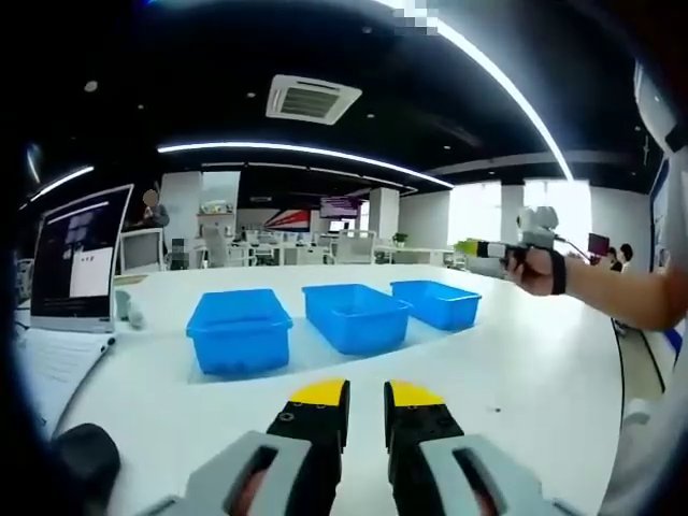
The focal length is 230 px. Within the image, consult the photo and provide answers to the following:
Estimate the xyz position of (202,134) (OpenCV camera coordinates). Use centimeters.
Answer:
(-241.3, -220.8, 229.3)

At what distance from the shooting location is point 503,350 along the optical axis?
0.28 meters

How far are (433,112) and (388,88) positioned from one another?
73.4 cm

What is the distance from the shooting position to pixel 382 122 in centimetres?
258.7

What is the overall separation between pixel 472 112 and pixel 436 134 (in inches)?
33.29

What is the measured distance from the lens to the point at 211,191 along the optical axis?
3.11m

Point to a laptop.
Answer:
(82, 258)

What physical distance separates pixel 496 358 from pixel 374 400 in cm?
19.2

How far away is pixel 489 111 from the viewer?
186.3cm

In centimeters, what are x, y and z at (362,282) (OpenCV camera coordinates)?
(0.9, 1.1, 75.5)

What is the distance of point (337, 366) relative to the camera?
25.3 centimetres

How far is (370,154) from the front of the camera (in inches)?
149.83

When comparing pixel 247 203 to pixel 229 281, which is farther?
pixel 247 203

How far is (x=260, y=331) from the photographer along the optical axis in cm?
21.9

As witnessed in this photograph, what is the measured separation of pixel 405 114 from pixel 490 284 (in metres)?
2.64

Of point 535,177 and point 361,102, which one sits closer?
point 361,102

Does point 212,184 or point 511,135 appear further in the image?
point 212,184

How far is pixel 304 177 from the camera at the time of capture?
15.840 ft
